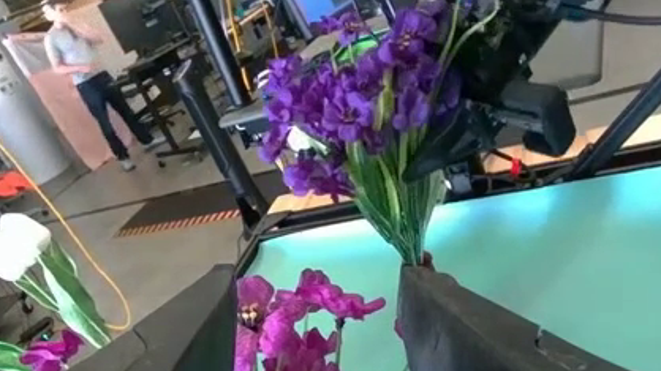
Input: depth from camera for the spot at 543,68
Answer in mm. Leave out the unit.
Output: 959
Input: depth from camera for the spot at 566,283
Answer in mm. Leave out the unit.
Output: 576
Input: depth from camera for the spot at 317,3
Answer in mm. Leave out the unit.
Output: 1025
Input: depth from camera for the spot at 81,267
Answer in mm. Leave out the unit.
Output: 3365
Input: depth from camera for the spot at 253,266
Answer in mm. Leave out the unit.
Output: 844
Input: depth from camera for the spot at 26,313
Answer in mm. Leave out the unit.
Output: 3013
